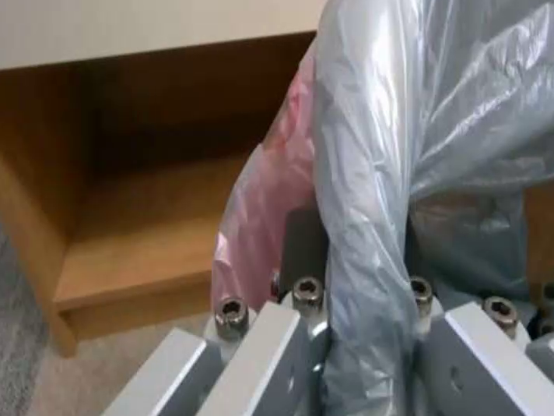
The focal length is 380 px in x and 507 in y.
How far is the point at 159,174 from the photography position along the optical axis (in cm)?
58.5

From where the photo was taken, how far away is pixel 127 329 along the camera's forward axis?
1.654 ft

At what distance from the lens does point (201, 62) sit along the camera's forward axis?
62.6cm

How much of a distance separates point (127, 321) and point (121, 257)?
0.205 ft

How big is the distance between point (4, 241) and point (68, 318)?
0.734ft

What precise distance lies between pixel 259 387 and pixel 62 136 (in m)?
0.53

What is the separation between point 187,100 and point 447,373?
0.62 meters

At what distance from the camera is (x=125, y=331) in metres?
0.51

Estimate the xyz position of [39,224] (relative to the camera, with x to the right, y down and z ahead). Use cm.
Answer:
(-26.1, 1.3, 43.8)

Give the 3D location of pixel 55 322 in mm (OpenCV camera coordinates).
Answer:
(-255, 99, 462)

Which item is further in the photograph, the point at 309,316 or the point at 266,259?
the point at 266,259

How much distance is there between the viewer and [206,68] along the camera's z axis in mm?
634

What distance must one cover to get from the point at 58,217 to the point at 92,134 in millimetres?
167

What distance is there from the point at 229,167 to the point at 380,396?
507mm

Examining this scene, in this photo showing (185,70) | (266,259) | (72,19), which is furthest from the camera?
(185,70)

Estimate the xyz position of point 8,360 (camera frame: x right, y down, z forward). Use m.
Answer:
(-0.326, 0.139, 0.490)

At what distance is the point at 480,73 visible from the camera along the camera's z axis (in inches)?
4.94

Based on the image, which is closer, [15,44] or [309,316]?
[309,316]

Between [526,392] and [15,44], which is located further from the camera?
[15,44]

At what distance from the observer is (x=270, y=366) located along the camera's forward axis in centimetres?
8.0

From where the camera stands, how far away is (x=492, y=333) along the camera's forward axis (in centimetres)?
7.9

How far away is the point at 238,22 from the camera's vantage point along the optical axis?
0.28m

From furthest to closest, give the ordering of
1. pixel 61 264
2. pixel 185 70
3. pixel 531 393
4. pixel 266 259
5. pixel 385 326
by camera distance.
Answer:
pixel 185 70, pixel 61 264, pixel 266 259, pixel 385 326, pixel 531 393
